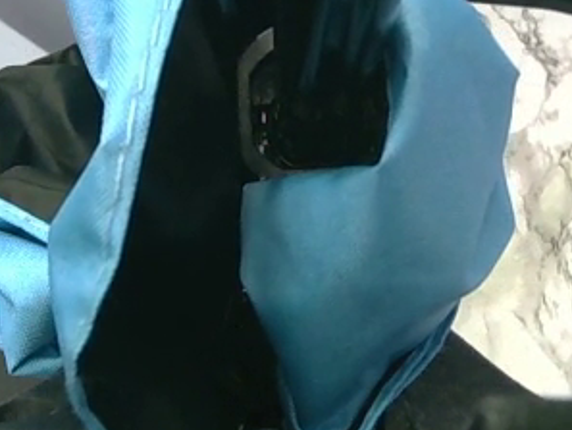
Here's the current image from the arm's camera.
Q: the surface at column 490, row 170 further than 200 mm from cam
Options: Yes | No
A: No
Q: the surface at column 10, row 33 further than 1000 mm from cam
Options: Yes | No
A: No
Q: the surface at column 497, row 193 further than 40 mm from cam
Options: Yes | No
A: Yes
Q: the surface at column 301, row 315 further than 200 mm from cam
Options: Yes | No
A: No
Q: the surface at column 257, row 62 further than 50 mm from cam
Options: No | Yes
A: Yes
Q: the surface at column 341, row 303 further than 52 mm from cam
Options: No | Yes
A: Yes
